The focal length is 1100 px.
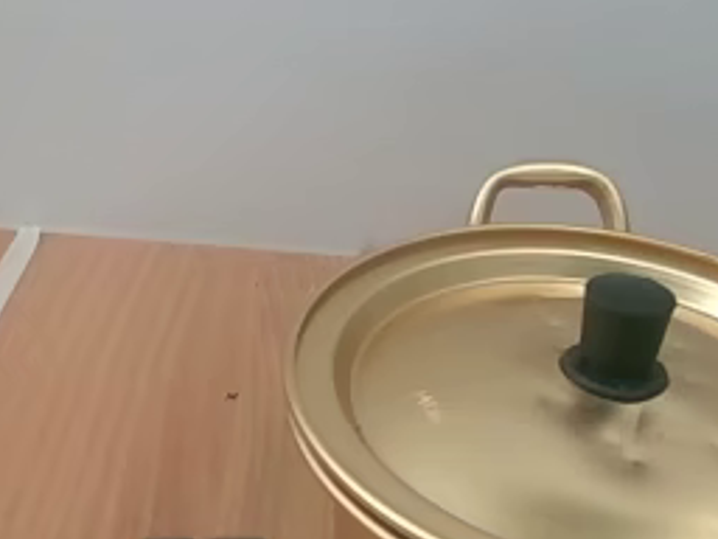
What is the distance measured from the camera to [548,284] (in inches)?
13.67

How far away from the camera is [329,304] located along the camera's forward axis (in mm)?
311

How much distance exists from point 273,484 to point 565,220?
7.99 inches

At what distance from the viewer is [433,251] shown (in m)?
0.345

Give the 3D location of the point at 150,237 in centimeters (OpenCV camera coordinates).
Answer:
(-9.6, -1.4, 50.1)

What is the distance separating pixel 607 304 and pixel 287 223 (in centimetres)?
24.2

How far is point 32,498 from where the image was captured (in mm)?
338

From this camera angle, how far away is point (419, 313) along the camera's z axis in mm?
323

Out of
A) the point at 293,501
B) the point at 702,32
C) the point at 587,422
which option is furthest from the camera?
the point at 702,32

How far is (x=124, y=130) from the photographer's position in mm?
478

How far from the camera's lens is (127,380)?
0.402 m

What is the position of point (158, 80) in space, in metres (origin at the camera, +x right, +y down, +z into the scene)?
(-0.085, -0.080, 0.467)

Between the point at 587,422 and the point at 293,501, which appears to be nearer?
the point at 587,422

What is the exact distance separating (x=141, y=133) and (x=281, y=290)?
9.2 cm

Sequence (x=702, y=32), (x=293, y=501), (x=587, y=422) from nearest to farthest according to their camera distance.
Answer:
(x=587, y=422)
(x=293, y=501)
(x=702, y=32)

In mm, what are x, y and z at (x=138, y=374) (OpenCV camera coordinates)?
(-82, 40, 405)

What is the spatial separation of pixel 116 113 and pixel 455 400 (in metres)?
0.256

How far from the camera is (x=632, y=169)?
479 millimetres

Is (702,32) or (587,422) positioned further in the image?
(702,32)

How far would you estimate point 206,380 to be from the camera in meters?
0.407

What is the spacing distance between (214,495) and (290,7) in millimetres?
207

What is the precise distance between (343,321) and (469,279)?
5.5 cm
